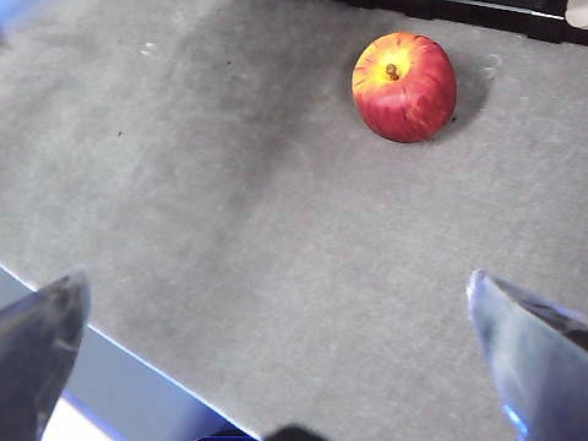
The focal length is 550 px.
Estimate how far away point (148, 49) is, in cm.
56.1
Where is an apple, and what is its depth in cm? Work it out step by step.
Pixel: (406, 86)
Edge pixels: (404, 32), (404, 142)
Size in the image = 142 - 32 = 110 px
Actual size ≈ 7.5 cm
Depth = focal length * actual size / size in the image = 550 * 7.5 / 110 = 37.5 cm
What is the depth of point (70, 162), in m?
0.523
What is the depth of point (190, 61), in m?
0.532
